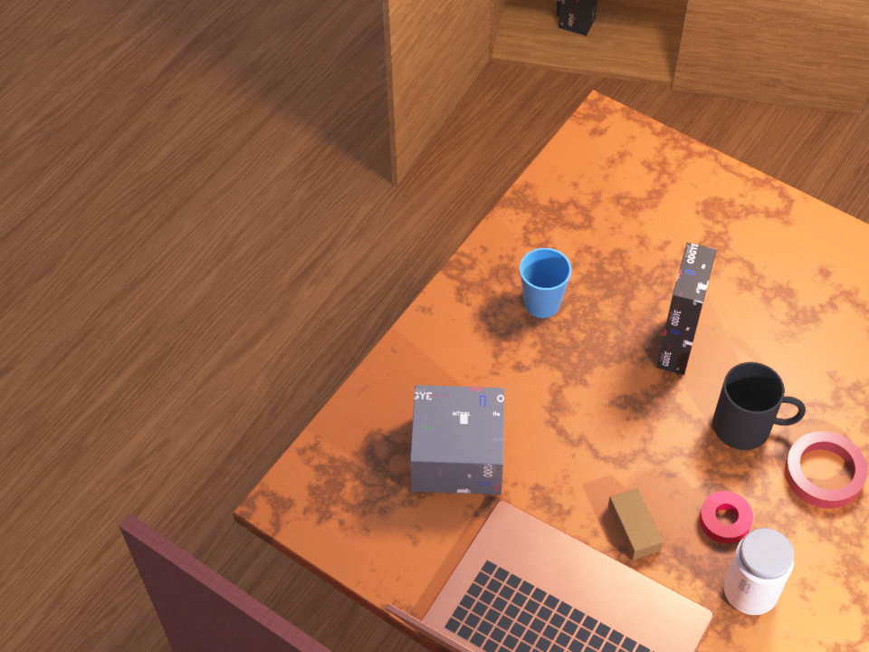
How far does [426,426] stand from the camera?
1969 millimetres

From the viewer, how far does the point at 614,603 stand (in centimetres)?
190.6

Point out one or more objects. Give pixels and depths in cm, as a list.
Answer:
- box (635, 523): 195.0 cm

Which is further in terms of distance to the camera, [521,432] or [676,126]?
[676,126]

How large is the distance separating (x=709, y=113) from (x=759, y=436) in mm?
1519

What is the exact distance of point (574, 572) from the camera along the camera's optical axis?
76.02 inches

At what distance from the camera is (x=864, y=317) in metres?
2.168

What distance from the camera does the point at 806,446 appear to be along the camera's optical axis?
6.625ft

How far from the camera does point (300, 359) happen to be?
9.876 feet

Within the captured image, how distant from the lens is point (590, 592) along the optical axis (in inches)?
75.39

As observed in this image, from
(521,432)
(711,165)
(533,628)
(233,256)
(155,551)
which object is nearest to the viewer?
(155,551)

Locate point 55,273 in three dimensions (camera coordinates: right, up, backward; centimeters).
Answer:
(-82.2, 11.5, -314.0)

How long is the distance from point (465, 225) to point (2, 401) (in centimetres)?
105.2

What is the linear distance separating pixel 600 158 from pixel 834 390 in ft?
1.766

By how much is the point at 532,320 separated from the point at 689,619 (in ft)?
1.693

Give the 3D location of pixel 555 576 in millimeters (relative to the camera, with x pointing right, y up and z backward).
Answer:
(161, -333, -1928)

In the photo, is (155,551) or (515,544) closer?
(155,551)

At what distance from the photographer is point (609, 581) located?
192.3 cm
